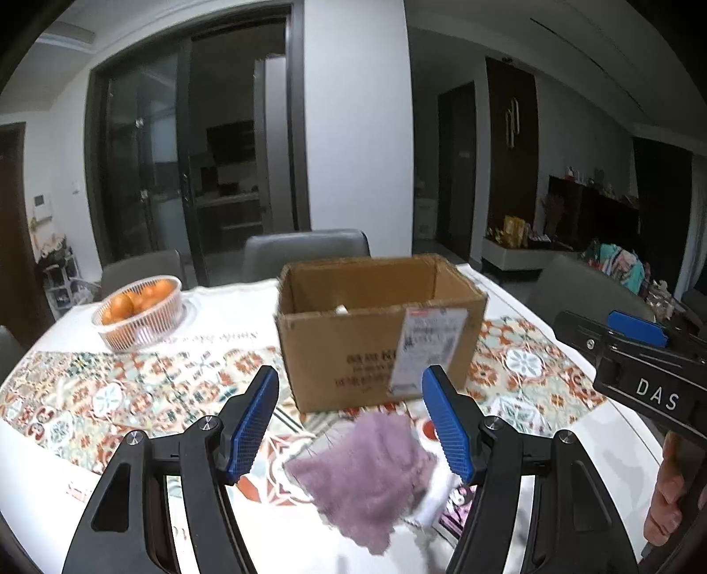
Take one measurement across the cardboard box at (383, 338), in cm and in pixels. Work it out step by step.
Real span ≈ 20.2 cm
Edges: (376, 258), (390, 401)
Span in the image = √((390 − 376)² + (401 − 258)²) = 144 px
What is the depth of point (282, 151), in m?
1.351
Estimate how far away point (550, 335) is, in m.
0.437
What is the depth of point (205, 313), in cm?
57.0
